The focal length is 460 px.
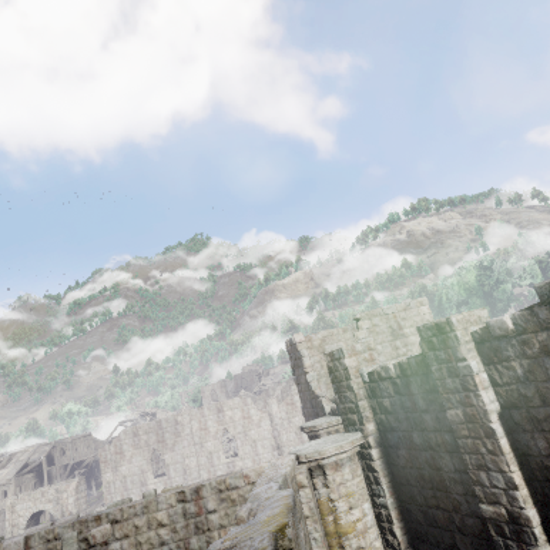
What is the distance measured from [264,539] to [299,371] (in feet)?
57.7

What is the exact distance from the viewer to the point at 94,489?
73.2 metres

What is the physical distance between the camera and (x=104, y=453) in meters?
54.9

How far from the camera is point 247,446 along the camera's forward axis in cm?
5183

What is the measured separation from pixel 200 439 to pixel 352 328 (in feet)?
104

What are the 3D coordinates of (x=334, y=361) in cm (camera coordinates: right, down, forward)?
(203, 278, 1564)

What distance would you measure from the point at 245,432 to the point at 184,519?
130 ft

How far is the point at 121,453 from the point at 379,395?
47.8m

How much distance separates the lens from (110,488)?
54213 mm

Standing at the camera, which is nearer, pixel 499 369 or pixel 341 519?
pixel 499 369

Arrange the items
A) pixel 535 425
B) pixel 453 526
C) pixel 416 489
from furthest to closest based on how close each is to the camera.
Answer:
pixel 416 489
pixel 453 526
pixel 535 425

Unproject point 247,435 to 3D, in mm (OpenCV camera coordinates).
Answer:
(-2731, 16755, 52021)

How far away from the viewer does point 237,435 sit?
172ft

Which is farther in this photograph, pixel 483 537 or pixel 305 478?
pixel 305 478

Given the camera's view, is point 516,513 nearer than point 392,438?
Yes

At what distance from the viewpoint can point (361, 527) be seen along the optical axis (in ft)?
45.0

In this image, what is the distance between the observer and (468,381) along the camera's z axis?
10571mm

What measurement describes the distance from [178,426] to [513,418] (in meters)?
48.4

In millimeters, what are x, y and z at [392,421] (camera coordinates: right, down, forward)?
(3498, 4188, 13931)

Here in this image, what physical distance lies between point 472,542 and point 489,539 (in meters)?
0.63

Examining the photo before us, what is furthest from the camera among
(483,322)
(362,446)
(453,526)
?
(362,446)

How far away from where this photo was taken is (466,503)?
38.7 feet

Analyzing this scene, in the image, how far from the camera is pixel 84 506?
56289 millimetres
